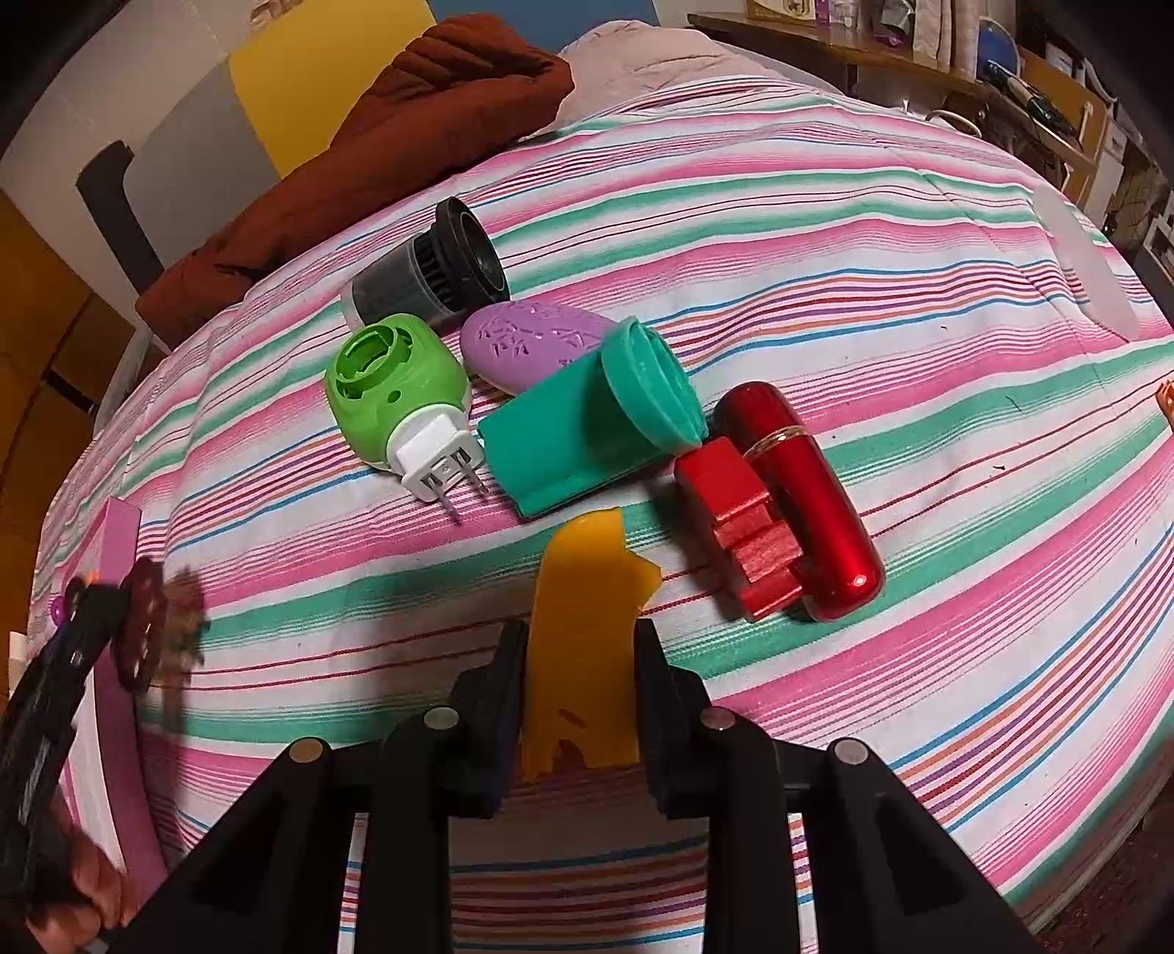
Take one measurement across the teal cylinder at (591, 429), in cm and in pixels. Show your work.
Physical size ~ 3.5 cm
Endpoints: (561, 368), (617, 481)
Size in pixels = sqrt((617 - 561)**2 + (481 - 368)**2) = 126 px
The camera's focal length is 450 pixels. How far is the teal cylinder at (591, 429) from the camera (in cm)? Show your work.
Distance from the camera = focal length * physical size / size in pixels = 450 * 3.5 / 126 = 12.5 cm
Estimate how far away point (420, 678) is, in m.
0.132
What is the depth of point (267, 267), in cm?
29.1
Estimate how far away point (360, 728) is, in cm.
12.9
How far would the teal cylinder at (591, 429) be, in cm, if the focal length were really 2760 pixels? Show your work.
Distance from the camera = focal length * physical size / size in pixels = 2760 * 3.5 / 126 = 76.7 cm
